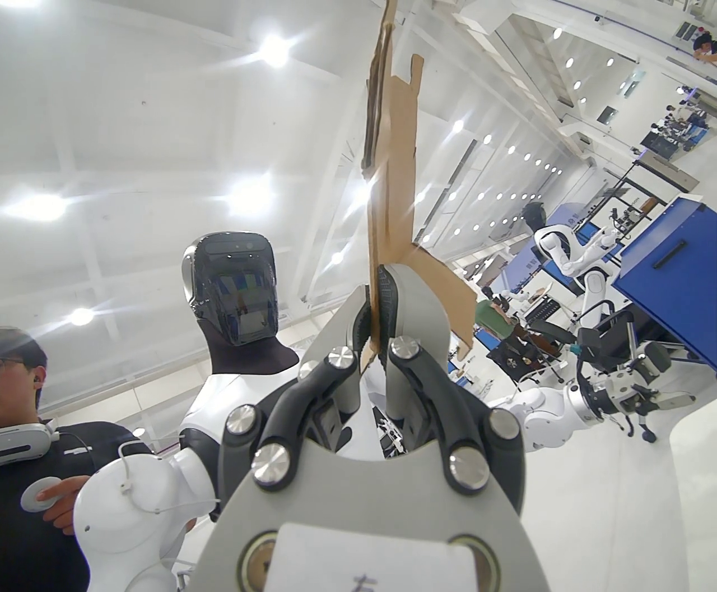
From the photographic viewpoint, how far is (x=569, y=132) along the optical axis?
616.1 centimetres

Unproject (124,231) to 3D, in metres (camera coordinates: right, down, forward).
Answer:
(-2.930, -0.666, 3.096)

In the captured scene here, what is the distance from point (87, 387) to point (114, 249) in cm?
266.0

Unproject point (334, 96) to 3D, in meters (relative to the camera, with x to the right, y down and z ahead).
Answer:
(-0.418, -2.492, 3.470)

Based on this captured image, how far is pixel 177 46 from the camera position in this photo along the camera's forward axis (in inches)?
91.18

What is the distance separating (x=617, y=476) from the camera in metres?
1.427

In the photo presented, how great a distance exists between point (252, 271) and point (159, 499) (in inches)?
13.92

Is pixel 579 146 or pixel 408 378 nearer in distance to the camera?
pixel 408 378

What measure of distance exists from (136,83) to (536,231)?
3918mm

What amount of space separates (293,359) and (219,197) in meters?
3.775

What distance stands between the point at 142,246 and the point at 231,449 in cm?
437.1

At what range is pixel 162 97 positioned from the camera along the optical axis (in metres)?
2.515

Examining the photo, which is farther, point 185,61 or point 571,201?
point 571,201

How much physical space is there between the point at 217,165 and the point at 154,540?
3.821 metres

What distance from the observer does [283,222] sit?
4.383 m

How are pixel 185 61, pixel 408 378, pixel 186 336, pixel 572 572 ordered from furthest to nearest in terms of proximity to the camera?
pixel 186 336
pixel 185 61
pixel 572 572
pixel 408 378

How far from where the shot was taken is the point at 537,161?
22.292ft

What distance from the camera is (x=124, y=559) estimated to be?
0.257m

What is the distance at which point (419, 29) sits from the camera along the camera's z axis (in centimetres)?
323.0

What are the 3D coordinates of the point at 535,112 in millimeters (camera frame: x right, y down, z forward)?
(3590, -3713, 5612)

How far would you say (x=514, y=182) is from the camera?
6.859 metres

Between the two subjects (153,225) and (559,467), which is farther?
(153,225)

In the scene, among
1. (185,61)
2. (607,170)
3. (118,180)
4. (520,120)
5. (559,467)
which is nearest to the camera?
(559,467)
